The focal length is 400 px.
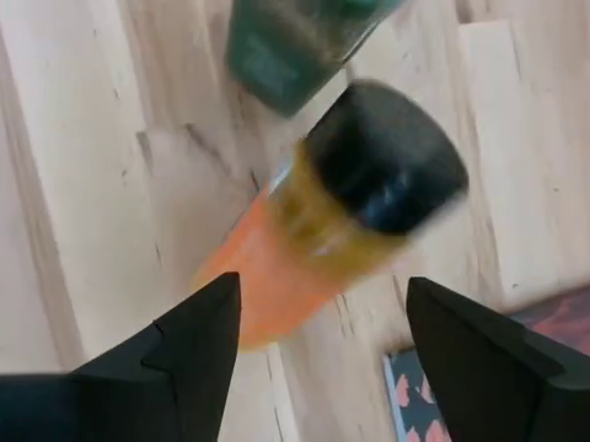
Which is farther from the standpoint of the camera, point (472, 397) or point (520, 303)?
point (520, 303)

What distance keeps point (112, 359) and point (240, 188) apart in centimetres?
13.9

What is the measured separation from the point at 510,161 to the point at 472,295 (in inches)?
3.12

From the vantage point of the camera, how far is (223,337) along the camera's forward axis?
0.084 meters

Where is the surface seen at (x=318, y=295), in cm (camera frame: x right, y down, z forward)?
(0.9, 2.7, 14.4)

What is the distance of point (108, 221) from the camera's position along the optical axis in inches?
7.14

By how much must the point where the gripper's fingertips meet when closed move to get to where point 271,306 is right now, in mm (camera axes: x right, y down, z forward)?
(-18, 12, 39)

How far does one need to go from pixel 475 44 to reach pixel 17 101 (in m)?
0.231

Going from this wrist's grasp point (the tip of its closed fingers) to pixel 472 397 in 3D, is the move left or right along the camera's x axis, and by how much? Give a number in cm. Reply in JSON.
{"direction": "right", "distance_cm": 2.6}

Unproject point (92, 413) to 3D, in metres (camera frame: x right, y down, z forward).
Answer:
(-0.019, 0.018, 0.037)

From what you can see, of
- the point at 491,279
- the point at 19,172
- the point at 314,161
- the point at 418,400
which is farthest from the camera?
the point at 491,279

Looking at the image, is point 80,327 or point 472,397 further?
point 80,327

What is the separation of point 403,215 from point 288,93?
0.281 feet

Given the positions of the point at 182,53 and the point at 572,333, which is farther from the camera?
the point at 572,333

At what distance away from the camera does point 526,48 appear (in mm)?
229

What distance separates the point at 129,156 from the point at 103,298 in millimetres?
67

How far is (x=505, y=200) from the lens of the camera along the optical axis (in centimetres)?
22.8

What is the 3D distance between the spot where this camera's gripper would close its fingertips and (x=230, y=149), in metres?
0.107

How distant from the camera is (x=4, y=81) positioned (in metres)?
0.170

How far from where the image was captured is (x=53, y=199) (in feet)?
0.576

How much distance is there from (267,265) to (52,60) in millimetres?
136

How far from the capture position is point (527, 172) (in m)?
0.231

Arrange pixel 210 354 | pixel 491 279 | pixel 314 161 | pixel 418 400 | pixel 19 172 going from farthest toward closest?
1. pixel 491 279
2. pixel 418 400
3. pixel 19 172
4. pixel 314 161
5. pixel 210 354

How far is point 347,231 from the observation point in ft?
0.381

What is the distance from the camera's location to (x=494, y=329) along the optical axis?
0.246 ft

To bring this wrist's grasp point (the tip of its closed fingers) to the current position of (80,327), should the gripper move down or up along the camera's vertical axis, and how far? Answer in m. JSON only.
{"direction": "down", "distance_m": 0.029}

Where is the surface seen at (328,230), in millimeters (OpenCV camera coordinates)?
(10, 3, 118)
